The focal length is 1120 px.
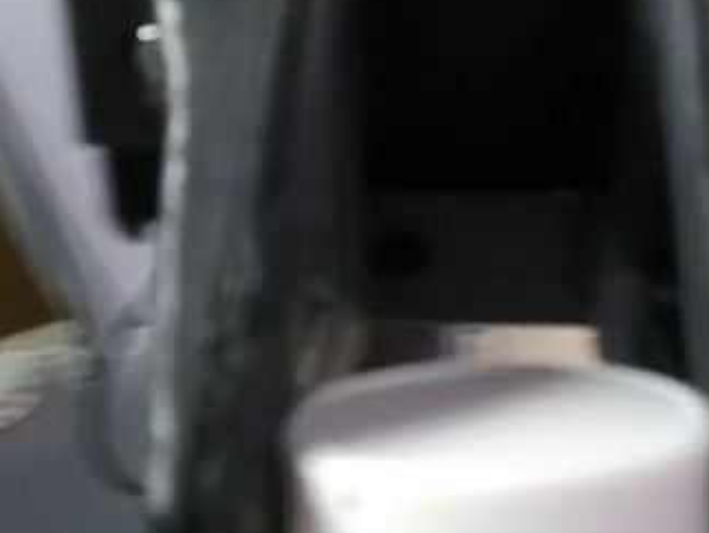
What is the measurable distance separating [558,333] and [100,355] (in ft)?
1.257

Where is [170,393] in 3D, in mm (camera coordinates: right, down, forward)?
(-11, 7, 65)

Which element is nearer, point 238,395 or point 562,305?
point 238,395

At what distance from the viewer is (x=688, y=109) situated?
0.079 m

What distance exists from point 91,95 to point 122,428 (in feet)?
2.087

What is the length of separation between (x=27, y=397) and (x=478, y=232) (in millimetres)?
753

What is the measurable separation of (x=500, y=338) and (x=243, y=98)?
573 mm

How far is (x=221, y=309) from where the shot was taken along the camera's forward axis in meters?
0.068

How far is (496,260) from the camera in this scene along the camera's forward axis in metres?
0.134

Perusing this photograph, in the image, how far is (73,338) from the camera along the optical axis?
88.8 cm

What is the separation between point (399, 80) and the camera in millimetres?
128

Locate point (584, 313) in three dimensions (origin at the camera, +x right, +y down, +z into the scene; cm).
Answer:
(2.8, 0.6, 13.7)

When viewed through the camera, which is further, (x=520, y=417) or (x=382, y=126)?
(x=382, y=126)

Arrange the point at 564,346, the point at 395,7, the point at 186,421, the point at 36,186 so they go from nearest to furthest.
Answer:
the point at 186,421
the point at 395,7
the point at 564,346
the point at 36,186

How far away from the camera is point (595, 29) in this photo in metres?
0.121

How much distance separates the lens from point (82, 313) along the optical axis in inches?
33.47

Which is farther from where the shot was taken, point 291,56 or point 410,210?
point 410,210

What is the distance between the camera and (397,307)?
0.140 m

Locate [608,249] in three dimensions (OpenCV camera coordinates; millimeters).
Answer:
(30, -2, 128)

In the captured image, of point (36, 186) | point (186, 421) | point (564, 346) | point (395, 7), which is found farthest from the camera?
point (36, 186)

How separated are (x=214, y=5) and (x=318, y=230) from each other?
0.76 inches

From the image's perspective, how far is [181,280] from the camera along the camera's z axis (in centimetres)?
6.9
